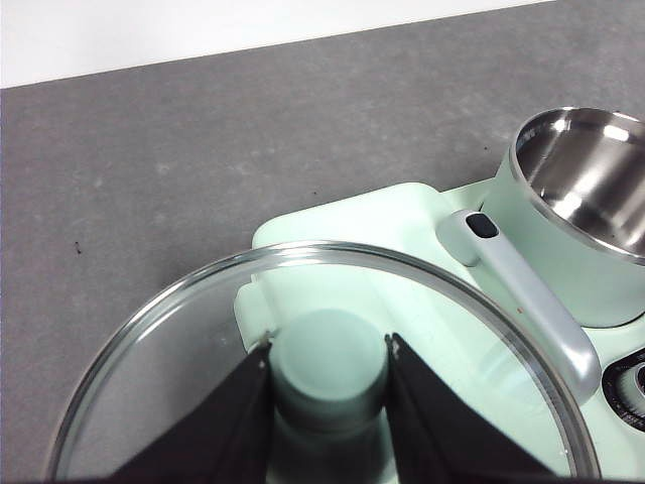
How far is the flat mint-green griddle cover @ <343, 226> from point <578, 54>? Use cm.

roughly 58.4 centimeters

Depth-wise, the flat mint-green griddle cover @ <343, 226> or point <591, 58>: which comes first?

Pretty sure it's the flat mint-green griddle cover @ <343, 226>.

Which of point <561, 40> and point <171, 153> is the camera farther from?

The farther one is point <561, 40>.

Find the depth of point <376, 347>. Use cm.

Approximately 10.8 centimeters.

Answer this for the image: point <578, 54> closer to the camera than point <244, 272>? Yes or no?

no

